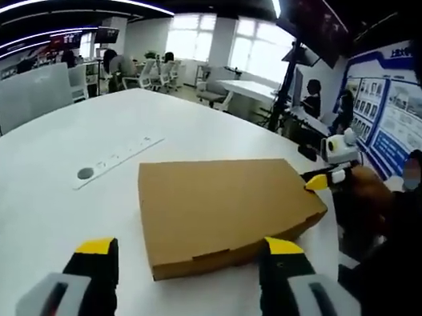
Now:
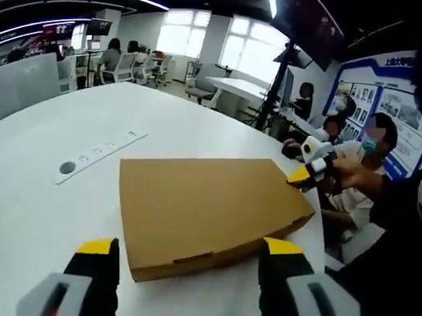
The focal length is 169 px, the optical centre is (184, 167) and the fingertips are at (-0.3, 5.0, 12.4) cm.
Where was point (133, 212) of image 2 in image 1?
[151, 213]
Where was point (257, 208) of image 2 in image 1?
[271, 206]
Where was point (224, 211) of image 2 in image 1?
[239, 210]
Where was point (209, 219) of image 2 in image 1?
[225, 218]
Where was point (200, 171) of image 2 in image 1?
[216, 172]
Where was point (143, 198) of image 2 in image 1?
[162, 200]
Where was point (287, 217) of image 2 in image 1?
[300, 214]
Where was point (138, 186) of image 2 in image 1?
[157, 188]
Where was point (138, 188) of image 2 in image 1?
[158, 190]
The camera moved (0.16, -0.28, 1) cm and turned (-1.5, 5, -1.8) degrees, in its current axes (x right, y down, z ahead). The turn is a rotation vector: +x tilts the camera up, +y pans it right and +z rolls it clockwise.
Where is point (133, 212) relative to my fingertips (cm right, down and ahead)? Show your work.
Same point in image 1: (151, 213)
Lens distortion: small
Without the rotation = (151, 213) rotated by (1.5, -5, 1.8) degrees = (134, 208)
Disparity in y = 208 - 212 = -4 px, too small to triangulate
Estimated depth: about 17.1 cm
Right of the camera: about -5.6 cm
Down from the camera: about 4.8 cm
From the fingertips = (right, down, depth) - fingertips = (-5.6, 4.8, 17.1) - (-0.3, 5.0, 12.4) = (-5.3, -0.2, 4.7) cm
Between the fingers? no
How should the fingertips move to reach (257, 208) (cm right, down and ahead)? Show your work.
Same point in image 1: (271, 206)
Lens distortion: too large to triangulate
Estimated depth: about 21.3 cm
Right of the camera: about 10.0 cm
Down from the camera: about 5.6 cm
From the fingertips = (right, down, depth) - fingertips = (10.0, 5.6, 21.3) - (-0.3, 5.0, 12.4) = (10.3, 0.6, 8.9) cm
Between the fingers? no
